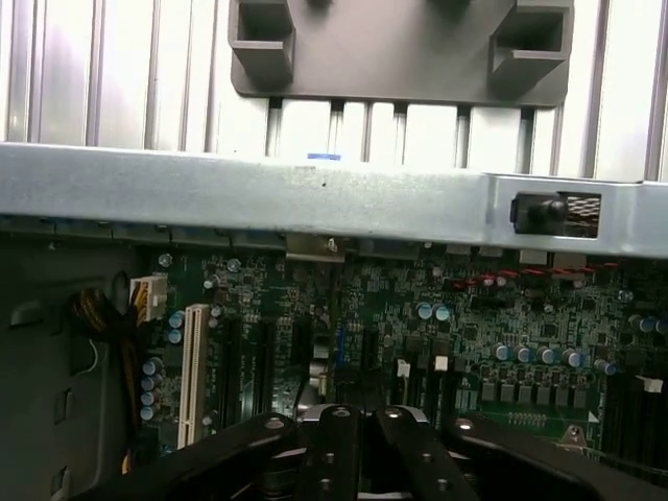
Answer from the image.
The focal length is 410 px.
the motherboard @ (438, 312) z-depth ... 23.2cm
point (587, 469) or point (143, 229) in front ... Point (587, 469)
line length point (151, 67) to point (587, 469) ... 30.1cm
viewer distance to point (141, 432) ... 24.4cm
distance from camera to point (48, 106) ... 26.9cm
